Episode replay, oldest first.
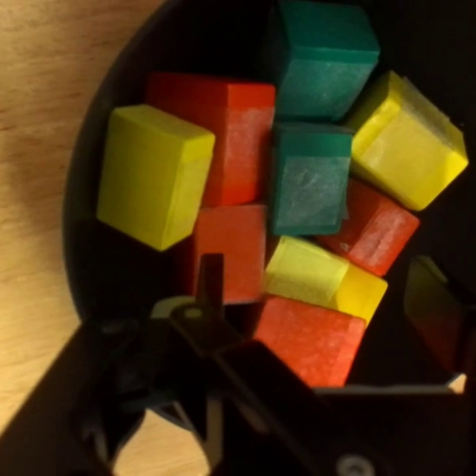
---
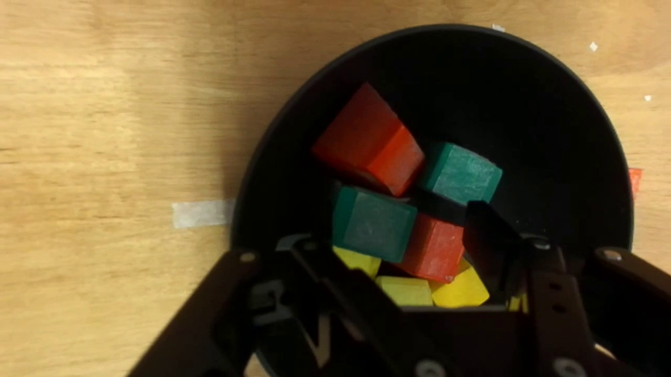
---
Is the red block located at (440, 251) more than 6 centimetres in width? No.
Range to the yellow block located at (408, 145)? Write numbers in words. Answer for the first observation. Eighteen centimetres.
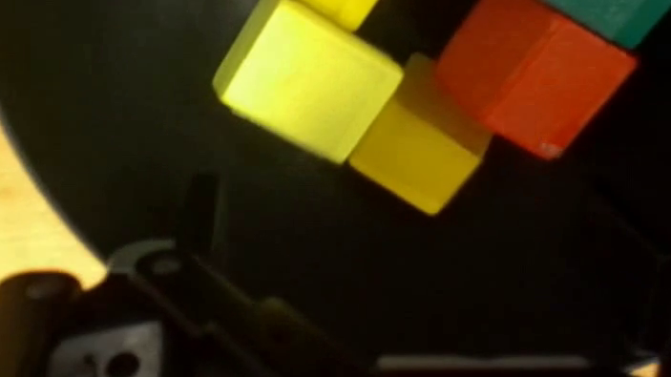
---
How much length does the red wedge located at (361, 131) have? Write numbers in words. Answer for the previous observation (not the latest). Four centimetres.
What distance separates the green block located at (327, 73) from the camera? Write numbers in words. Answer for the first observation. Seventeen centimetres.
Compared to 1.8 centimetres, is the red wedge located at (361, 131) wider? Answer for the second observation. Yes.
